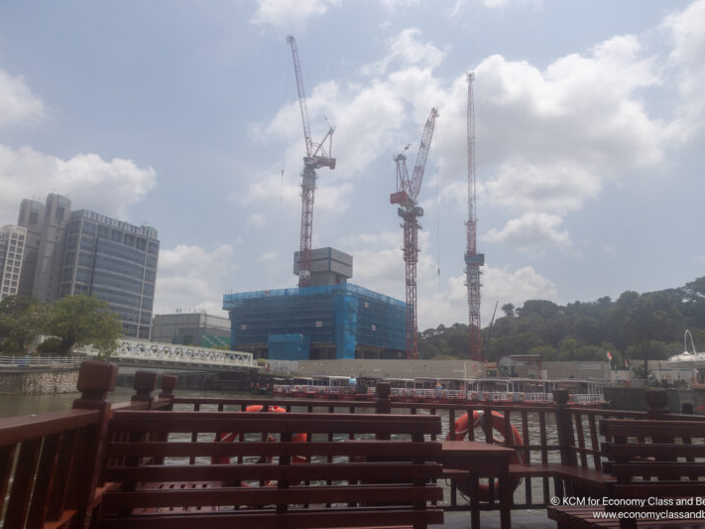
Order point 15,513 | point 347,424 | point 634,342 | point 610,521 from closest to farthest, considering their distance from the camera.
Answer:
point 15,513 < point 347,424 < point 610,521 < point 634,342

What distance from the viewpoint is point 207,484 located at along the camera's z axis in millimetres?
4238

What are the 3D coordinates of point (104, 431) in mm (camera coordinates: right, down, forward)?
(-1385, 933, 2671)

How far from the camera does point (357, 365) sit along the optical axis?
220 ft

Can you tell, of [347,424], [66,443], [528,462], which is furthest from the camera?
[528,462]

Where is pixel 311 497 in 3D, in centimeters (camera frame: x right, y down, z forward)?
(-23, 134, 271)

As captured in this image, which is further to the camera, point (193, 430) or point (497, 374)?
point (497, 374)

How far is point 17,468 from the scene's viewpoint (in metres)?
1.91

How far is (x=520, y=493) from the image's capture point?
1116 centimetres

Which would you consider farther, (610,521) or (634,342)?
(634,342)

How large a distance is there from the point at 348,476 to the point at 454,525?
2.92 m

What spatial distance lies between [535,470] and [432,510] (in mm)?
2734

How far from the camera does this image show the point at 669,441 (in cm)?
410

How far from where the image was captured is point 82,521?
8.02 feet

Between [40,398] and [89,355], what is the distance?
54.8ft

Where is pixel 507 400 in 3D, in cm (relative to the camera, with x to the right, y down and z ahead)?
(1282, 1125, 3884)

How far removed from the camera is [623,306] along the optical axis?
68452mm

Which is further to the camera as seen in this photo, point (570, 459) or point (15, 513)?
point (570, 459)

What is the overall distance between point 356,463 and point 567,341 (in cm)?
7922

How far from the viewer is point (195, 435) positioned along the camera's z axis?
3858mm

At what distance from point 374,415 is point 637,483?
185 cm

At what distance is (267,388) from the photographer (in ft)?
183

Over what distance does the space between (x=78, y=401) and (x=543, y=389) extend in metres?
46.8
